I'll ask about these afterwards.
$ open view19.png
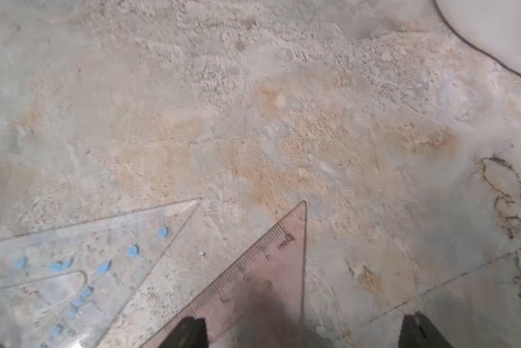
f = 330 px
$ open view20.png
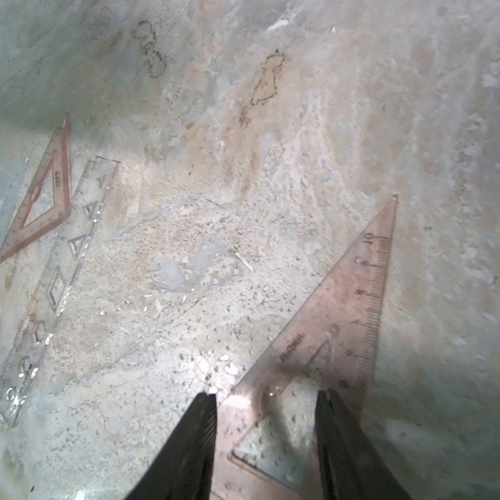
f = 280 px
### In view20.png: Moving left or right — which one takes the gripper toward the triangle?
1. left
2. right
2.

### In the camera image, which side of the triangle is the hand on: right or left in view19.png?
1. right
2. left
1.

